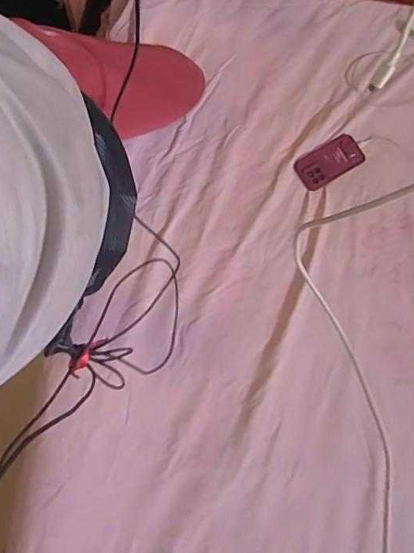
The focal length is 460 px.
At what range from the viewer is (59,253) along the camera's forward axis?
0.329 m

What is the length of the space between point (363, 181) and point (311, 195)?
12.0cm

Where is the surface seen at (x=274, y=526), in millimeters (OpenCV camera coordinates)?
(110, 434, 1068)

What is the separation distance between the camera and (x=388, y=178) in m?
1.075

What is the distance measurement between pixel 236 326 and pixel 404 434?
0.382 metres

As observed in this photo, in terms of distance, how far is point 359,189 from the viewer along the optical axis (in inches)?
42.03

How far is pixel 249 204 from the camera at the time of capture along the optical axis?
103.4cm

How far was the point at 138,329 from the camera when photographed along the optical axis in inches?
39.82

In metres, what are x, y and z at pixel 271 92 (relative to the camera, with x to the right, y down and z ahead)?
(0.153, -0.434, 1.028)

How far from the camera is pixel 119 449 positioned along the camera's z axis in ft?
3.431

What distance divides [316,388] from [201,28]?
81.2 cm

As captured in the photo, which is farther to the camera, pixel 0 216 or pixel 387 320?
pixel 387 320

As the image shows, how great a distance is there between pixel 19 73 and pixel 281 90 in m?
0.819

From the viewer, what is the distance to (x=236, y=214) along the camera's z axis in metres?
1.028

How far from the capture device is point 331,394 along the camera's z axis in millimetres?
1061

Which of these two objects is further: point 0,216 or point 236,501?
point 236,501

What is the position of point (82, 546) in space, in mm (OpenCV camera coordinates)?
(-247, 470, 1005)

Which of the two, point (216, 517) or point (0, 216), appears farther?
point (216, 517)

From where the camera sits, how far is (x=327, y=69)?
40.88 inches

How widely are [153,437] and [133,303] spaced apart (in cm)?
26.2

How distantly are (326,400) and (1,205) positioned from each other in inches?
36.69
